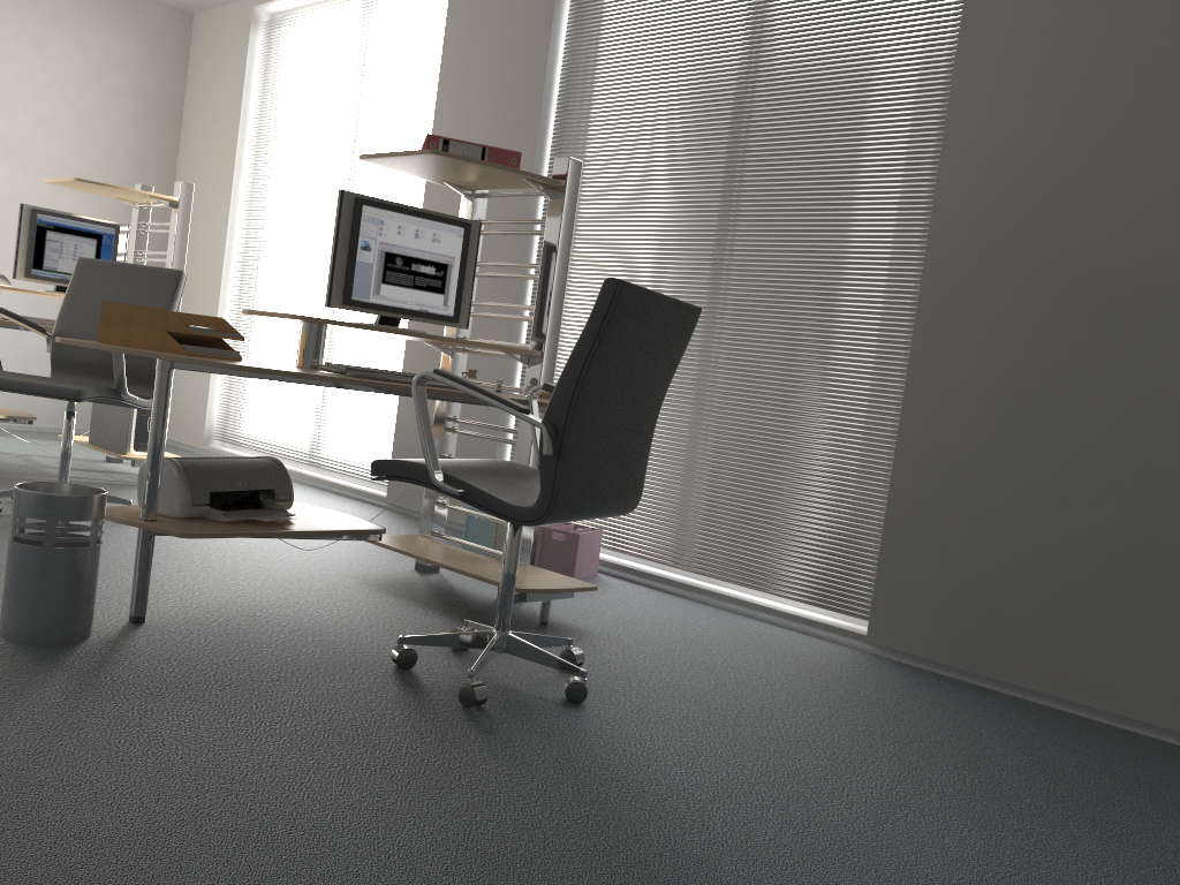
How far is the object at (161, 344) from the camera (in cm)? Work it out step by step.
Edges: (97, 338), (237, 351)
Physical span ≈ 39.5 cm
Span in pixels = √((237 - 97)² + (351 - 338)²) = 141 px
Focal length ≈ 1020 px
Depth = focal length · physical span / span in pixels = 1020 · 39.5 / 141 = 285.7 cm
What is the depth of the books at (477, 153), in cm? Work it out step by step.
Edges: (424, 140), (520, 160)
Physical span ≈ 33.9 cm
Span in pixels = √((520 - 424)² + (160 - 140)²) = 98 px
Depth = focal length · physical span / span in pixels = 1020 · 33.9 / 98 = 352.8 cm
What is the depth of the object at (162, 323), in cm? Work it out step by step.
Edges: (100, 312), (236, 330)
Physical span ≈ 38.6 cm
Span in pixels = √((236 - 100)² + (330 - 312)²) = 137 px
Depth = focal length · physical span / span in pixels = 1020 · 38.6 / 137 = 287.4 cm
